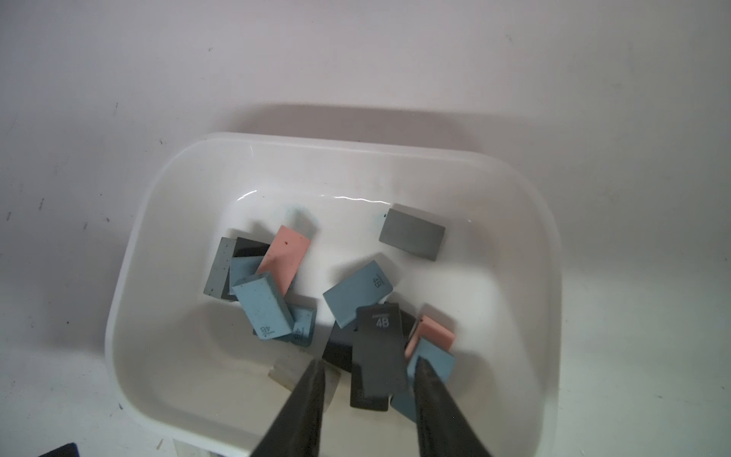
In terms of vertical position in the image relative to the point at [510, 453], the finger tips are further up.
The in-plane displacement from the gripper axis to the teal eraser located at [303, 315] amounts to 48 millimeters left and 53 millimeters down.
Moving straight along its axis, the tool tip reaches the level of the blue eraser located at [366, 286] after 83 millimeters.
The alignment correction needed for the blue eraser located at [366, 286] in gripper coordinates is 1 millimeter left and 29 millimeters down.
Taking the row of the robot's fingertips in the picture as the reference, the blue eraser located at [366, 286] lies above it.
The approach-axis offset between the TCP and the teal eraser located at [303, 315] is 81 millimeters.
